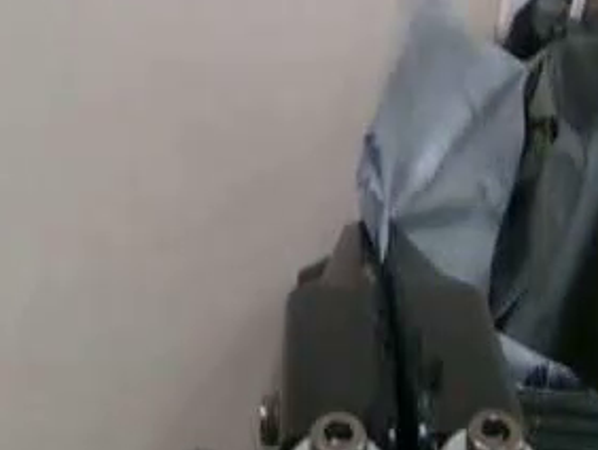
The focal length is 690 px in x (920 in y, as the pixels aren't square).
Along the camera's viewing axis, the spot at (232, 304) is 40cm out.
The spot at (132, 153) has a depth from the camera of 37cm.
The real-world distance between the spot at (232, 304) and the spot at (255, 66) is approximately 10cm.
